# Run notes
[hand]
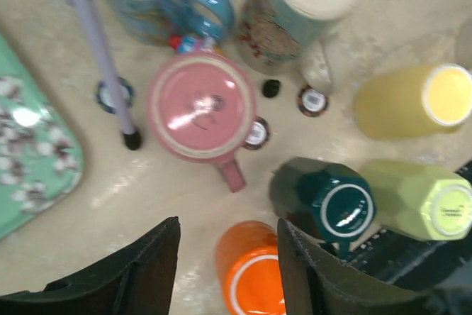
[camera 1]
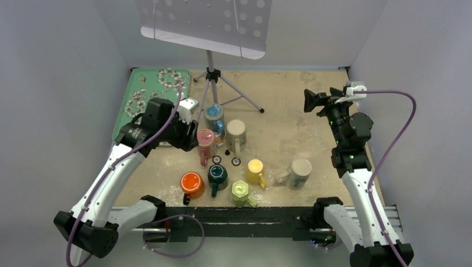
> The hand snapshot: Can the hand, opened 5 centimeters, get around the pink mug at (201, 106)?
no
